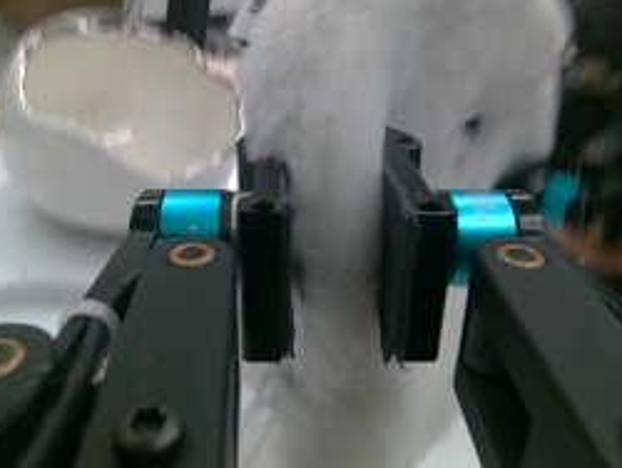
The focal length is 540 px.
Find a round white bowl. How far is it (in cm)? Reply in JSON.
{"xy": [115, 125], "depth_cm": 35.6}
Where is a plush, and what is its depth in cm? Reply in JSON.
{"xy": [409, 36], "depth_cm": 9.9}
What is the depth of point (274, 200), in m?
0.083
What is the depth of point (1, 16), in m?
2.586
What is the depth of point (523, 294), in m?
0.065
